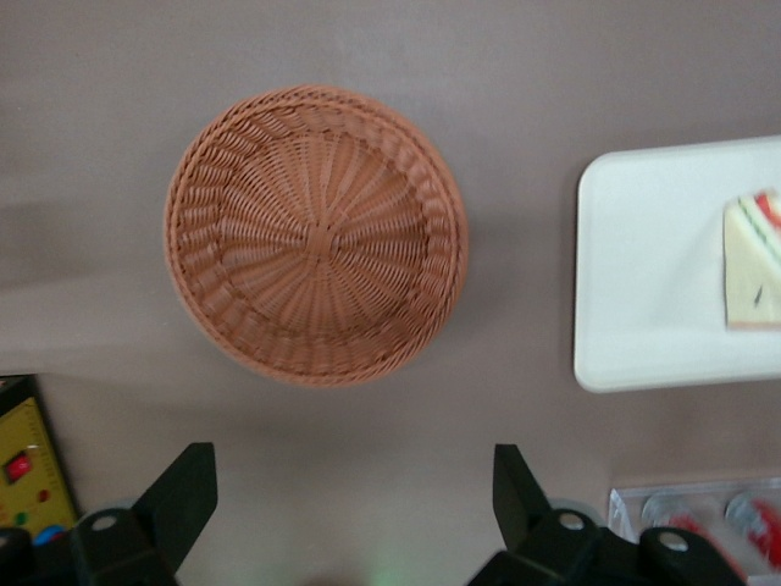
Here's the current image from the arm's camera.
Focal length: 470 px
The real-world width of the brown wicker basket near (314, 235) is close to 29 cm.
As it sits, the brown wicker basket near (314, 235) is 6 cm tall.
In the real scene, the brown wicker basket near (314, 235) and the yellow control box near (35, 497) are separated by 45 cm, point to point.
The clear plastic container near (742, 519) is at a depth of 60 cm.
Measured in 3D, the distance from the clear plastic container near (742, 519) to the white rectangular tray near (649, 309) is 32 cm.
